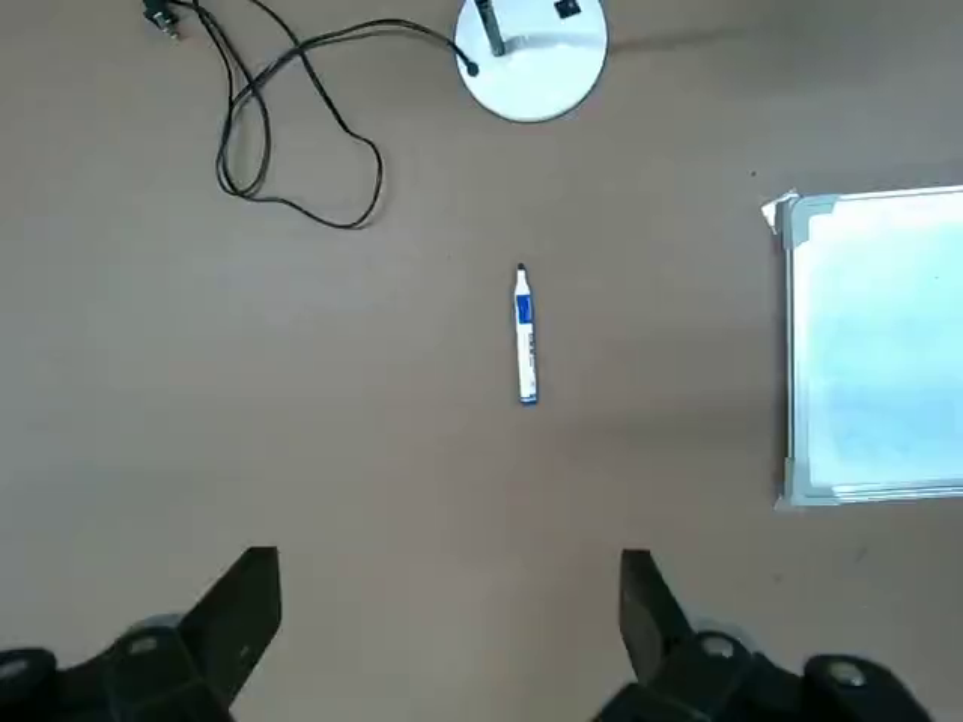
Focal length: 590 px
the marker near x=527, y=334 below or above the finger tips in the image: above
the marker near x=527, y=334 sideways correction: 4.3 cm to the right
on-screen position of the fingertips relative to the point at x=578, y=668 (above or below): above
